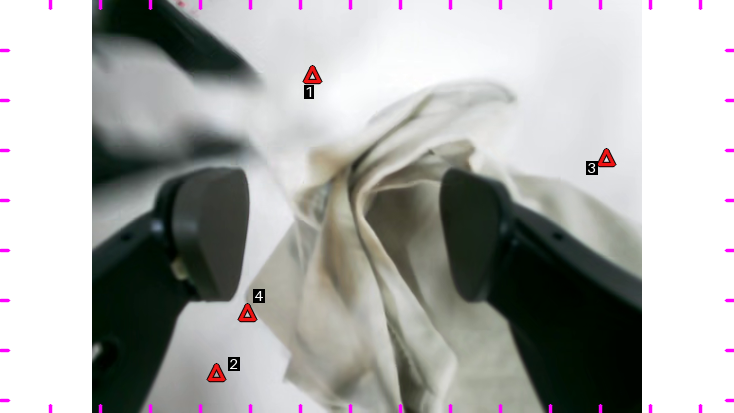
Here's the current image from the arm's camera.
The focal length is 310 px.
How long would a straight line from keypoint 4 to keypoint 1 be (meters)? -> about 0.208m
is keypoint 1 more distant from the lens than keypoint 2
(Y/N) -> Y
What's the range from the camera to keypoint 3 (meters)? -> about 0.195m
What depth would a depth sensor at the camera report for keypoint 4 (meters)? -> about 0.236m
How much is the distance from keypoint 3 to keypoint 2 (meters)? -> about 0.301m
